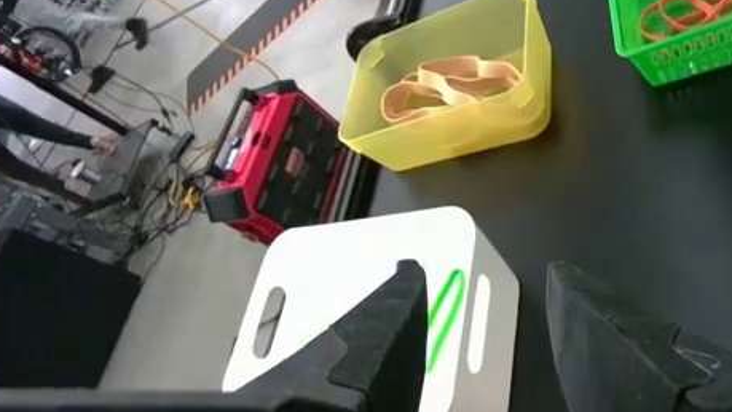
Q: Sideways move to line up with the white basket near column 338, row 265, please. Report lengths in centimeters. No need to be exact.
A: left: 10
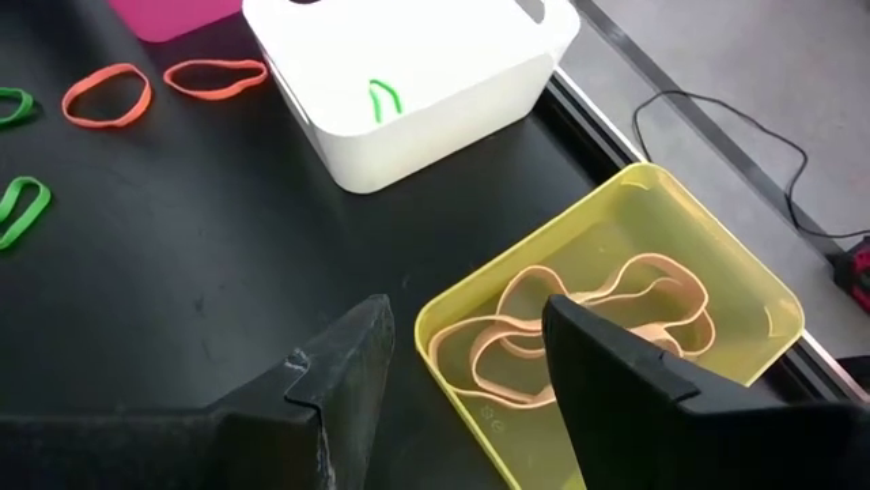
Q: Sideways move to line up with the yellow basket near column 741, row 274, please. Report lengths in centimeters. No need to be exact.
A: right: 17
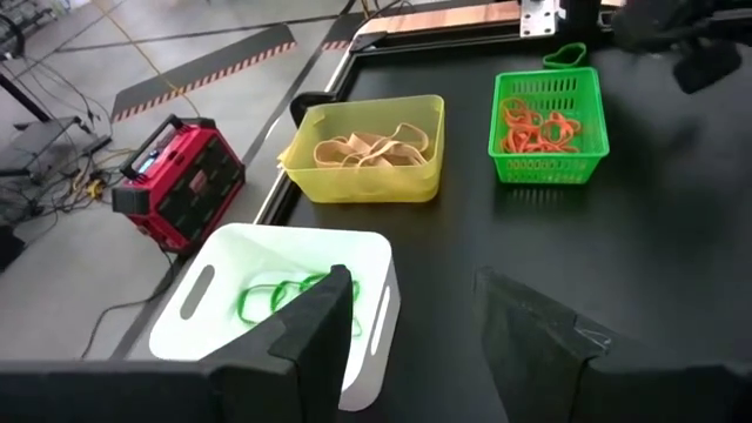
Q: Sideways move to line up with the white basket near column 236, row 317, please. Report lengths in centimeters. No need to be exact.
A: left: 16
